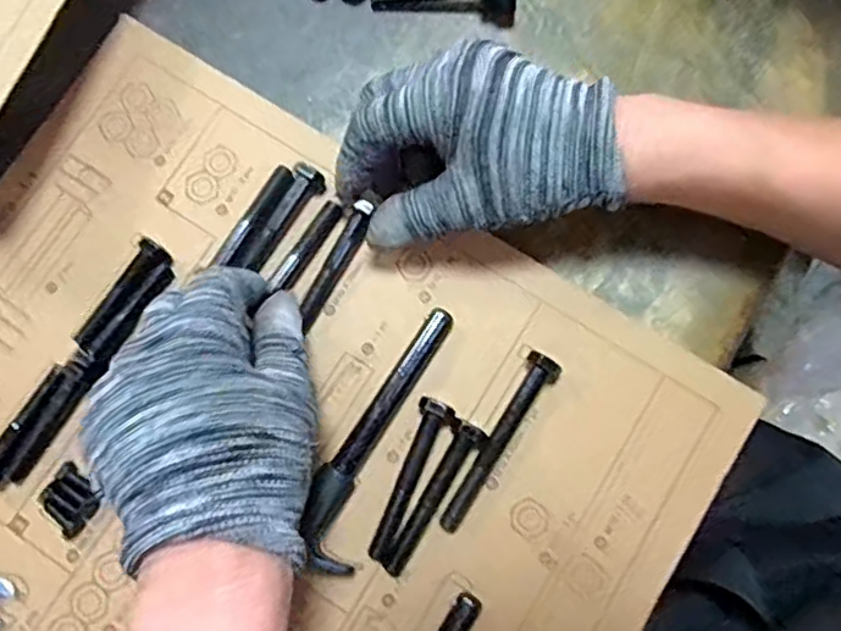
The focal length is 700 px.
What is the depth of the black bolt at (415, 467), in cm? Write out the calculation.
Opposite edges: (435, 399), (378, 562)
Actual size: about 7.9 cm
Apparent size = sqrt((435 - 378)^2 + (562 - 399)^2) = 173 px
Distance = focal length * actual size / apparent size = 700 * 7.9 / 173 = 32.0 cm
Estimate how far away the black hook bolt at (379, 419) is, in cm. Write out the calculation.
Opposite edges: (437, 308), (329, 574)
Actual size: about 13.4 cm
Apparent size = sqrt((437 - 329)^2 + (574 - 308)^2) = 287 px
Distance = focal length * actual size / apparent size = 700 * 13.4 / 287 = 32.7 cm
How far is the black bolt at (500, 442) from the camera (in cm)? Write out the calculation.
Opposite edges: (548, 356), (453, 532)
Actual size: about 9.3 cm
Apparent size = sqrt((548 - 453)^2 + (532 - 356)^2) = 200 px
Distance = focal length * actual size / apparent size = 700 * 9.3 / 200 = 32.6 cm
